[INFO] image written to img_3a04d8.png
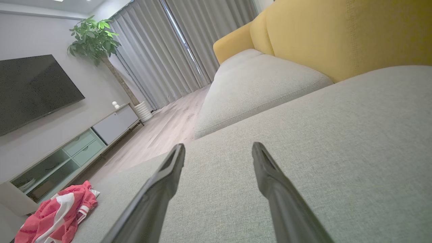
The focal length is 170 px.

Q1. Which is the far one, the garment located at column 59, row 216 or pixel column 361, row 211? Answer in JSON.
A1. {"estimate": "garment located at column 59, row 216"}

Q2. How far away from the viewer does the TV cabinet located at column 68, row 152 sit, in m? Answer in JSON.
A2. {"estimate_m": 1.82}

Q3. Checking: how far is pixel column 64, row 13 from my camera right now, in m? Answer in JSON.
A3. {"estimate_m": 2.68}

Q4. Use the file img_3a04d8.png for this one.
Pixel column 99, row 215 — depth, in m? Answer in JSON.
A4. {"estimate_m": 0.37}

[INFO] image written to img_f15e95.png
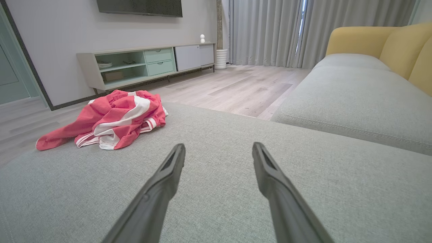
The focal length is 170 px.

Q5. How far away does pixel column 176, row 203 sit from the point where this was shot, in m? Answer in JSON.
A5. {"estimate_m": 0.21}

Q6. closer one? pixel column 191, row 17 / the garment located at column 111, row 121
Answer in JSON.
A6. {"estimate": "garment located at column 111, row 121"}

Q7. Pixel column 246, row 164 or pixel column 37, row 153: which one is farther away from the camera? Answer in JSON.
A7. {"estimate": "pixel column 37, row 153"}

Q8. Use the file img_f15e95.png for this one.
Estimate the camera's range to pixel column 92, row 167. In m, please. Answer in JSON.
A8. {"estimate_m": 0.29}

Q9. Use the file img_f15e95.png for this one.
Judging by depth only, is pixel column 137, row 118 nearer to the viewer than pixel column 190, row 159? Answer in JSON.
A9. {"estimate": false}

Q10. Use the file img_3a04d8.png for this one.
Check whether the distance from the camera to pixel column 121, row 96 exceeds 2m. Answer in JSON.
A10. {"estimate": true}

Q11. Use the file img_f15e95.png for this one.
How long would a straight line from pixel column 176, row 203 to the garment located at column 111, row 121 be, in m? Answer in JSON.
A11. {"estimate_m": 0.24}

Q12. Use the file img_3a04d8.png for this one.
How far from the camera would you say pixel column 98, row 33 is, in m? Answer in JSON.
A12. {"estimate_m": 2.73}

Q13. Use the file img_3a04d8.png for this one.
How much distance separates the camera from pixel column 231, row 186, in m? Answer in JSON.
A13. {"estimate_m": 0.26}

